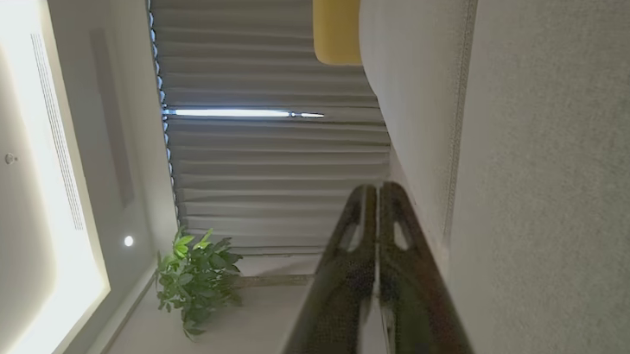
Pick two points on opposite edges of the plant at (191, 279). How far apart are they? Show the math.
Real size ~ 70.2 cm
Edges: (159, 303), (230, 251)
Apparent size = sqrt((230 - 159)**2 + (303 - 251)**2) = 88 px
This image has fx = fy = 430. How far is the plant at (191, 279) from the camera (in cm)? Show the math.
Distance from the camera = focal length * real size / apparent size = 430 * 70.2 / 88 = 343.0 cm
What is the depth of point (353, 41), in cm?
274.8
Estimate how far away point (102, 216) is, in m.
3.33
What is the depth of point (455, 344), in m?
0.06
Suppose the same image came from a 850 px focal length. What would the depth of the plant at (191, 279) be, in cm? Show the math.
Distance from the camera = focal length * real size / apparent size = 850 * 70.2 / 88 = 678.1 cm
